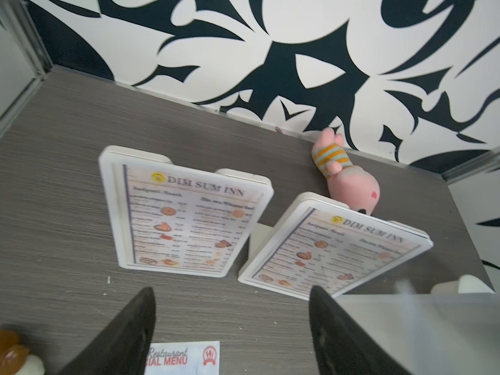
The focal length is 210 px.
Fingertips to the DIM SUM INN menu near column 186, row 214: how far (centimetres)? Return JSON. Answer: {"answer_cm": 15.5}
